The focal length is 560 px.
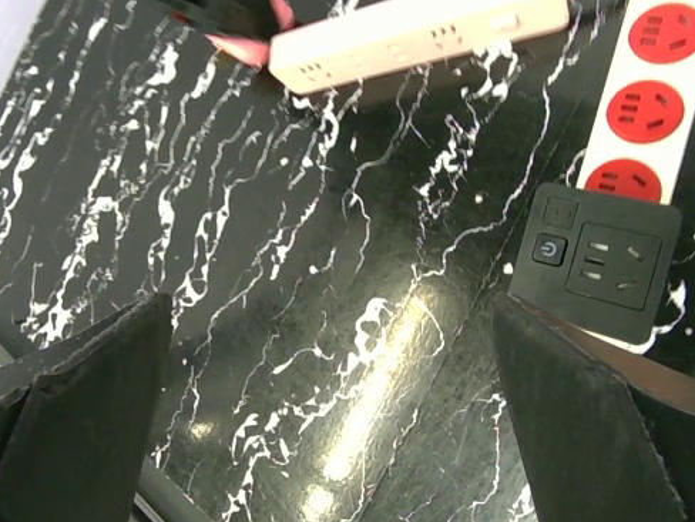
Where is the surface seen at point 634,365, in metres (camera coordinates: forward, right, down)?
(0.096, 0.049, 0.018)

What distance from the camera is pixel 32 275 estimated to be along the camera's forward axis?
1.782 feet

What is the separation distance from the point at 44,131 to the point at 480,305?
1.602ft

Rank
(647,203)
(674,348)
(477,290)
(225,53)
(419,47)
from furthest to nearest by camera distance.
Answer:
1. (225,53)
2. (419,47)
3. (477,290)
4. (674,348)
5. (647,203)

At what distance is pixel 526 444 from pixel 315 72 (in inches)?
13.10

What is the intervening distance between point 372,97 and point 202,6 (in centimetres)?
13.2

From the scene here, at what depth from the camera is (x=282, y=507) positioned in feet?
1.27

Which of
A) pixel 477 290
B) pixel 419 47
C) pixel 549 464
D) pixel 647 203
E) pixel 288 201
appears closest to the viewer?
pixel 549 464

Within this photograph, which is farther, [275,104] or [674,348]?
[275,104]

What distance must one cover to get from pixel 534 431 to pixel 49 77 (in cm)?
63.4

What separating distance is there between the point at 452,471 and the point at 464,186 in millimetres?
176

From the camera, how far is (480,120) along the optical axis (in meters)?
0.36

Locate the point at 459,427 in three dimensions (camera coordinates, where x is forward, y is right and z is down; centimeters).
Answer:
(34.3, 6.7, 10.0)

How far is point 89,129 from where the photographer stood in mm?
541

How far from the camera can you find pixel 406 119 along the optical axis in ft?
1.28

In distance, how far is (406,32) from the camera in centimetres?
35.5

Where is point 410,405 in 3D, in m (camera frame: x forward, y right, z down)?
(0.358, 0.040, 0.091)

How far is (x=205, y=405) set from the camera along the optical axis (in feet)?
1.40

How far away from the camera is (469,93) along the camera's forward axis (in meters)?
0.37

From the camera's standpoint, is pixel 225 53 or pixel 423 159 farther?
pixel 225 53

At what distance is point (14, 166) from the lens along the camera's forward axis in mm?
586

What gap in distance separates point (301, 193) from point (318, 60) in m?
0.10

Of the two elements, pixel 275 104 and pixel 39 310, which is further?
pixel 39 310
